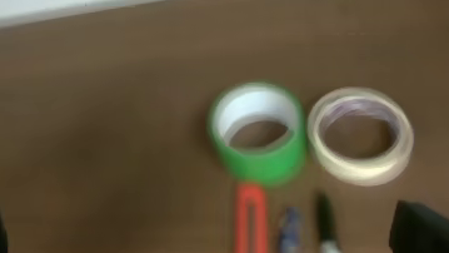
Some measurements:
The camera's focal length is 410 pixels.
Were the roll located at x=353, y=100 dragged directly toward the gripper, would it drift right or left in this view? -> left
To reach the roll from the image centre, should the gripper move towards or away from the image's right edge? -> towards
